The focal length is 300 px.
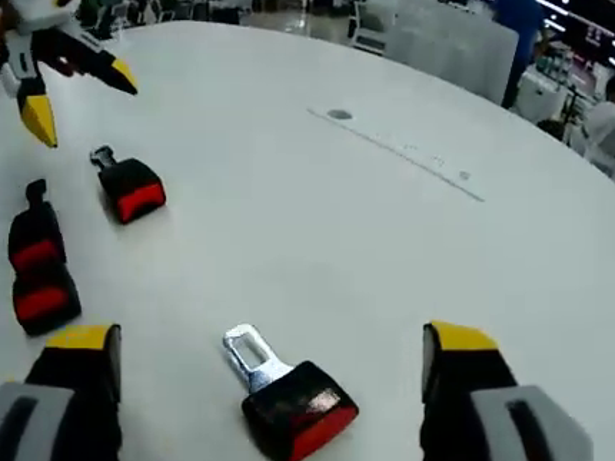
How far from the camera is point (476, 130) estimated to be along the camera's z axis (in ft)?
1.760

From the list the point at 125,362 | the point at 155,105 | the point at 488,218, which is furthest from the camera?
the point at 155,105

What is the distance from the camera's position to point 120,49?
75.8cm

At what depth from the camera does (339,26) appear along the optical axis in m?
4.441

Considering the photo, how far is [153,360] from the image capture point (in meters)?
0.161

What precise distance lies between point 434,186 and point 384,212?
0.333ft

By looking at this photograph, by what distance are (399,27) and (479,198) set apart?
85.9 cm

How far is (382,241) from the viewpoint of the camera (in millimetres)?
270

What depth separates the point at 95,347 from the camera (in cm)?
6.0

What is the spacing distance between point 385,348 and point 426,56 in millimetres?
998

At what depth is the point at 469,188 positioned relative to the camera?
0.364 meters

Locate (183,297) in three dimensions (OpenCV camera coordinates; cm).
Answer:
(-8.6, 4.9, 19.9)

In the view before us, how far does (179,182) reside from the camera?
11.32 inches

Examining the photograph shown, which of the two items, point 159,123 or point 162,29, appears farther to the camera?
point 162,29

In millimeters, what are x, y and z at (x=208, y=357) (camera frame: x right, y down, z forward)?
(-59, 82, 172)

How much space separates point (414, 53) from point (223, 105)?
2.589ft

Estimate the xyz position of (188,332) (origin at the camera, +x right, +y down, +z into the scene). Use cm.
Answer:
(-7.6, 7.0, 18.1)

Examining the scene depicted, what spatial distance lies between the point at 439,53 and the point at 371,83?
433 millimetres

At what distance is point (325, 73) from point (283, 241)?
54.6 centimetres

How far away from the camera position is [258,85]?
529 millimetres

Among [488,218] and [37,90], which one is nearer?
[37,90]

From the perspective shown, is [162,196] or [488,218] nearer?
[162,196]

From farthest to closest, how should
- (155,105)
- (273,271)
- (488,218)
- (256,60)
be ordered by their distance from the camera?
(256,60), (155,105), (488,218), (273,271)
